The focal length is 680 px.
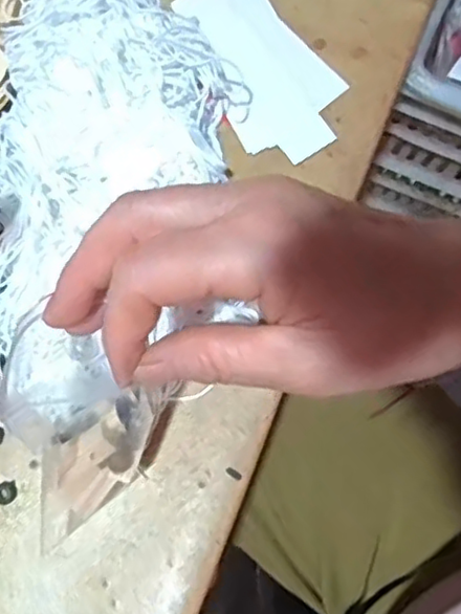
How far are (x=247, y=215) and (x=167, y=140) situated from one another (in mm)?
139

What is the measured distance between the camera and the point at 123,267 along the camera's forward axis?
0.204m

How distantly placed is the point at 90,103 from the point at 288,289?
17.3 cm

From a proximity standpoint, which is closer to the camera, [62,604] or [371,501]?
[62,604]

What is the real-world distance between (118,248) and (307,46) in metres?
0.198

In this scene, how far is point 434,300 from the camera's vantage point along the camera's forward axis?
0.206m

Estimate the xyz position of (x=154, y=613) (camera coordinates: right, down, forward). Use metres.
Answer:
(-0.034, 0.135, 0.312)

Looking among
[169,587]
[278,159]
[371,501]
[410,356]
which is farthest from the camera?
[371,501]

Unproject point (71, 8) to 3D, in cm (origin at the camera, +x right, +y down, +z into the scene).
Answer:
(-8.1, -15.3, 33.1)

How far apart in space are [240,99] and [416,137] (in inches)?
8.85

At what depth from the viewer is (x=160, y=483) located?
32.5 cm

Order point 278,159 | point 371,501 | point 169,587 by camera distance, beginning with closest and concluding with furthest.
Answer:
1. point 169,587
2. point 278,159
3. point 371,501

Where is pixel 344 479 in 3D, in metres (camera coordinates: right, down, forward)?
(0.072, 0.109, 0.448)

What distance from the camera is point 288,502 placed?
1.509 ft

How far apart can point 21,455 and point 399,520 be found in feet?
0.804

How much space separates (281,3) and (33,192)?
17.4 cm

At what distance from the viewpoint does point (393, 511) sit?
445 millimetres

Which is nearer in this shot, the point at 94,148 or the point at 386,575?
the point at 94,148

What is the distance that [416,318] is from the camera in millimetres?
203

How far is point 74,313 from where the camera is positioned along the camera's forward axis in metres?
0.234

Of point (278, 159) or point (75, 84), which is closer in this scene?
point (75, 84)

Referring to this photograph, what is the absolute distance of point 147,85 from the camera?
31.7 cm

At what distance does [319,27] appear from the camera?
1.185 ft
